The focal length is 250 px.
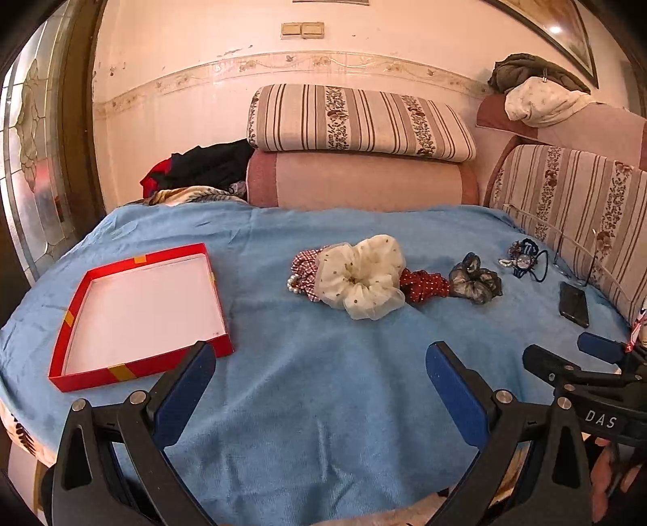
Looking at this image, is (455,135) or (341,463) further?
(455,135)

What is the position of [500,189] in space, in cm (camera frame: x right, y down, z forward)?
(64.8, -29.6, 70.0)

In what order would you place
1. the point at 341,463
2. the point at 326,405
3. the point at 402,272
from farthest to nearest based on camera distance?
the point at 402,272, the point at 326,405, the point at 341,463

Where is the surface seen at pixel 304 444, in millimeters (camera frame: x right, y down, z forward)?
(-16, 152, 179)

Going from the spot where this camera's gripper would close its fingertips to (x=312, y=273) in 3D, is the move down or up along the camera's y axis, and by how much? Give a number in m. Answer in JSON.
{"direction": "up", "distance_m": 0.032}

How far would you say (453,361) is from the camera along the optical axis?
0.087 m

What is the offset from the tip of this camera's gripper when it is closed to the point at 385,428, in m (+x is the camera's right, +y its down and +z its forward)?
(0.059, 0.110, 0.060)

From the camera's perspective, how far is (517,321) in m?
0.304

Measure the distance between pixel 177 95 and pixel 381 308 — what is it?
1.174 metres

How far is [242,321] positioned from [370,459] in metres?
0.230

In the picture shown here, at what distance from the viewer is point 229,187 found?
2.522ft

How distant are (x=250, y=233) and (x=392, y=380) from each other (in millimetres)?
421

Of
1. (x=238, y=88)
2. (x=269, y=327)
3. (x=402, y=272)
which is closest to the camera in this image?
(x=269, y=327)

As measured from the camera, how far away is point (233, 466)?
0.154 m

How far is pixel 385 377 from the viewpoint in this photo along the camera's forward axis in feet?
0.788

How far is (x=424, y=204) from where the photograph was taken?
76.6 centimetres

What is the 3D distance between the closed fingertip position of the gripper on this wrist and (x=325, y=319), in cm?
19.6

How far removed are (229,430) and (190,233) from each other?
503 mm

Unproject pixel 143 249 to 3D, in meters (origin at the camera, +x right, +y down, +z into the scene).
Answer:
(-0.422, -0.051, 0.475)

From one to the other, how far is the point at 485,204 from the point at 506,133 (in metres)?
0.328

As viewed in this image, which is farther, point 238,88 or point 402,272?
point 238,88

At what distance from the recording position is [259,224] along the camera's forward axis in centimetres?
58.8

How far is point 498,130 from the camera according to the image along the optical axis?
706 millimetres

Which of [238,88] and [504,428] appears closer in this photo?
[504,428]

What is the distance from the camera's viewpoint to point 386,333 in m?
0.300

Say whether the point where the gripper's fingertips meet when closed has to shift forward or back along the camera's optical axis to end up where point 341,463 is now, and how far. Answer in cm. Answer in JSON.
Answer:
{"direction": "forward", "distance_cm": 3.4}

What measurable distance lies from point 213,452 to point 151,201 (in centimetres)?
81.0
